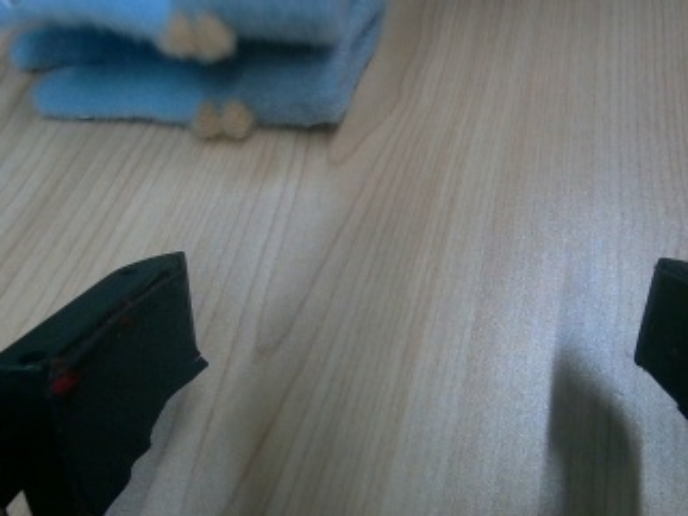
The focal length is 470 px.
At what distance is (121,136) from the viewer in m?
0.152

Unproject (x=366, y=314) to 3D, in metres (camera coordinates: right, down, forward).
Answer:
(0.006, 0.014, 0.116)

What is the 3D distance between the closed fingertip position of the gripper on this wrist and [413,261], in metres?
0.012

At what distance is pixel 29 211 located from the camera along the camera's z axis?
0.141 m

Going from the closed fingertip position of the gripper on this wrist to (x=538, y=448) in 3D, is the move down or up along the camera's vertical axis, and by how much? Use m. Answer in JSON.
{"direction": "down", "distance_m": 0.034}

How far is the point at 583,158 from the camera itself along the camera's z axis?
0.438ft

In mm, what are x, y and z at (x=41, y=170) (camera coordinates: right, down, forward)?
(-92, -27, 148)

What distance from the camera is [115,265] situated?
12.9 centimetres

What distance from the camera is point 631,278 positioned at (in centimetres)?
11.5

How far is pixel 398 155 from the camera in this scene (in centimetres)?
13.9

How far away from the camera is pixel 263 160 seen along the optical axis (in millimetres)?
142

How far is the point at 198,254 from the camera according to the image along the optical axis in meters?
0.128

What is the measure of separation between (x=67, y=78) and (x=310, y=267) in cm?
10.7

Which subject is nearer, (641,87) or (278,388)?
(278,388)

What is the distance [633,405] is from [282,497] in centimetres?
8.0

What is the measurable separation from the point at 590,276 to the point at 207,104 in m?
0.119

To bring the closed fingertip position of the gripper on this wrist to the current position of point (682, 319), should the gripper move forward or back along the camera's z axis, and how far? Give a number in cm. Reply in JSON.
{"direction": "back", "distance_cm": 3.7}

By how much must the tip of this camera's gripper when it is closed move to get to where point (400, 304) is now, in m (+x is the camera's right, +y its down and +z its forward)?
(-0.002, 0.004, 0.004)

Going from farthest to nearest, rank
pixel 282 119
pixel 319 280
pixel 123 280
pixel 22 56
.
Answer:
1. pixel 22 56
2. pixel 282 119
3. pixel 319 280
4. pixel 123 280

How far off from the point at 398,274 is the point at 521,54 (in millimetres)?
94

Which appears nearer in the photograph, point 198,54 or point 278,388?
point 278,388

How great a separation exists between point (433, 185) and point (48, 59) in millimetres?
137

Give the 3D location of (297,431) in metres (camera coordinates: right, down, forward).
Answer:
(-0.010, 0.038, 0.104)

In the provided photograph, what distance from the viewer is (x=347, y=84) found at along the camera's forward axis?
141 mm

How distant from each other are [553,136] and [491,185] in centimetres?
2.8

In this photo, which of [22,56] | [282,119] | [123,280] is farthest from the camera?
[22,56]

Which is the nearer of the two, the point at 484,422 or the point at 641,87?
the point at 484,422
